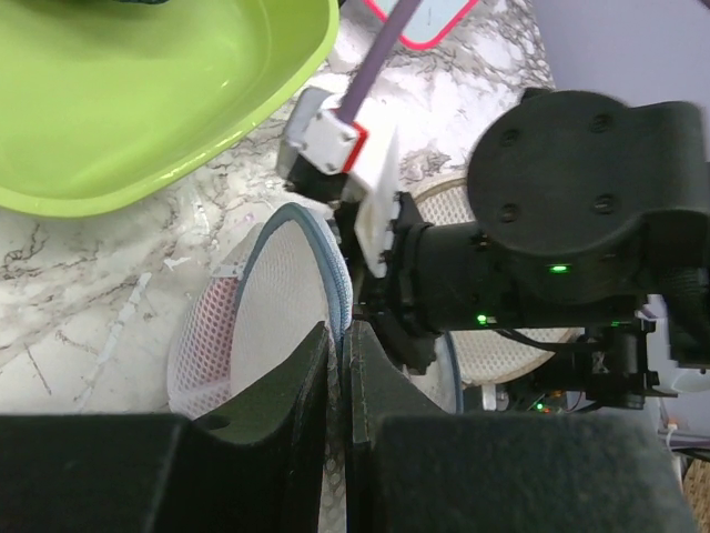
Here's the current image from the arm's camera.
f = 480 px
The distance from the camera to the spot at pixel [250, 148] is 36.9cm.
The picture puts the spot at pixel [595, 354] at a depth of 46.5cm.
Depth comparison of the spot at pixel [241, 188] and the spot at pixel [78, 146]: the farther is the spot at pixel [241, 188].
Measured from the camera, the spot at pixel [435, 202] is 35.6cm away.
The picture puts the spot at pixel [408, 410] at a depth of 7.9cm.
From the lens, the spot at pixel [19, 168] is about 27.3cm away.
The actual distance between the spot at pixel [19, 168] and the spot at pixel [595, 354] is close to 48.9cm.
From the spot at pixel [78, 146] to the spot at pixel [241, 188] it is 10.8cm.
